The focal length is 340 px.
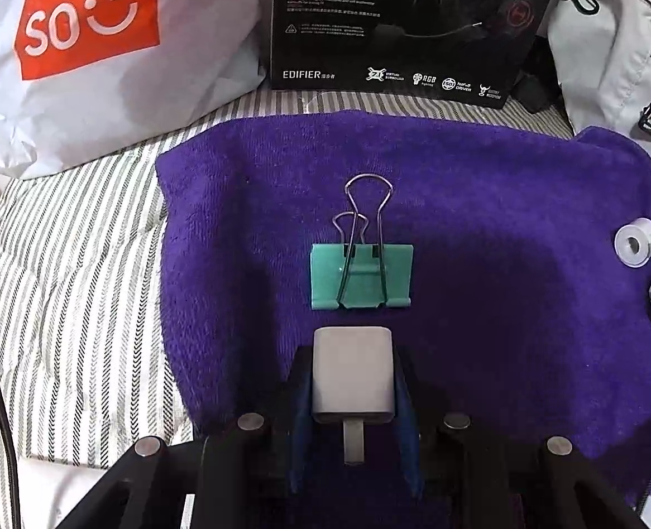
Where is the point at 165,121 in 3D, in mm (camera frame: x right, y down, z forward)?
(-106, -92, 193)

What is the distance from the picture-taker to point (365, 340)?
0.107 m

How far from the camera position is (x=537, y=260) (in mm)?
163

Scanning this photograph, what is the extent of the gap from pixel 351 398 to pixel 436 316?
0.207ft

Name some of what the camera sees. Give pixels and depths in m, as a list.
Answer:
- grey adapter [353,376]: 0.101 m
- purple towel [497,216]: 0.178 m

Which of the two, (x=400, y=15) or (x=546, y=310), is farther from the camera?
(x=400, y=15)

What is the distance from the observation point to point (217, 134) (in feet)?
0.494

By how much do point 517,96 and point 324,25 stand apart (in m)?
0.219

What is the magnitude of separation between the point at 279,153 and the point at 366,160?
0.045 metres

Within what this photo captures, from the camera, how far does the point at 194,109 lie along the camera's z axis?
0.657ft

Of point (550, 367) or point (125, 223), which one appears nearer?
point (550, 367)

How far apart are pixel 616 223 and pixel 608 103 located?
111 millimetres

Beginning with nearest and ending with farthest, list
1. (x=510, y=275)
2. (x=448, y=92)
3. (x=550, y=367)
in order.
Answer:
(x=550, y=367) < (x=510, y=275) < (x=448, y=92)

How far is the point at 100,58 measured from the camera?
122 millimetres

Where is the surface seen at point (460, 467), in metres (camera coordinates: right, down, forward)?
(0.027, 0.042, 0.058)

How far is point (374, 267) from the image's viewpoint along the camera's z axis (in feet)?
0.445

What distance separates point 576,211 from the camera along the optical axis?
188mm

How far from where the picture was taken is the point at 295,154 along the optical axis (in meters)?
0.162
